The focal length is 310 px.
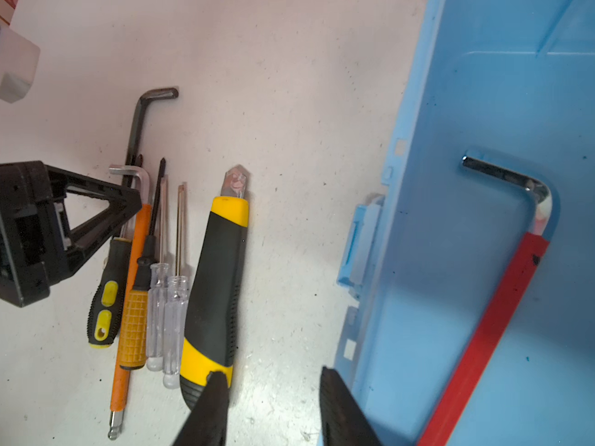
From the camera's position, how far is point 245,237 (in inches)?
8.81

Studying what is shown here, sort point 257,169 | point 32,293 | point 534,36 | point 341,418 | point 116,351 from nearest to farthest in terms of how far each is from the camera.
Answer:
point 341,418
point 32,293
point 534,36
point 257,169
point 116,351

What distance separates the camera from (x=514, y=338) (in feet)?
0.559

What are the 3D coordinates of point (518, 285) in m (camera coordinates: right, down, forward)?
(0.108, 0.028, 0.164)

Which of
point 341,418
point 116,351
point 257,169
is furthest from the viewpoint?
point 116,351

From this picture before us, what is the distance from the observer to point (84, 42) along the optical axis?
0.327 metres

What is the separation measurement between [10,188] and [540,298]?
27.4 centimetres

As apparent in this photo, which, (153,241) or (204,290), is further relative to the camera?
(153,241)

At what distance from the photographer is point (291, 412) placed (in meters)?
0.202

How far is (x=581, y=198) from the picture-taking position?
6.64 inches

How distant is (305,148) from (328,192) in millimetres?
35

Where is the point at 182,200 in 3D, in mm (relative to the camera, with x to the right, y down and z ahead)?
(-98, -18, 249)

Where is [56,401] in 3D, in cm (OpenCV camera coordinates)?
(-22.5, 15.5, 26.9)

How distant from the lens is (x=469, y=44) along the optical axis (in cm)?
18.7

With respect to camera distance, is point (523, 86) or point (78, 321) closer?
point (523, 86)

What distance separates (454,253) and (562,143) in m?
0.075

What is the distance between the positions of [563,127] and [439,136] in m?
0.058

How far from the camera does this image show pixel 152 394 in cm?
23.8

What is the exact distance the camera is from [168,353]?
221 mm

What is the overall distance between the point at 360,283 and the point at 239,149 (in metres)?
0.155

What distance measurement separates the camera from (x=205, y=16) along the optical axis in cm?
27.0

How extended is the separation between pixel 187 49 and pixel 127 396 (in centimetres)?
28.9

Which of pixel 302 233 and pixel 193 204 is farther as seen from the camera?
pixel 193 204
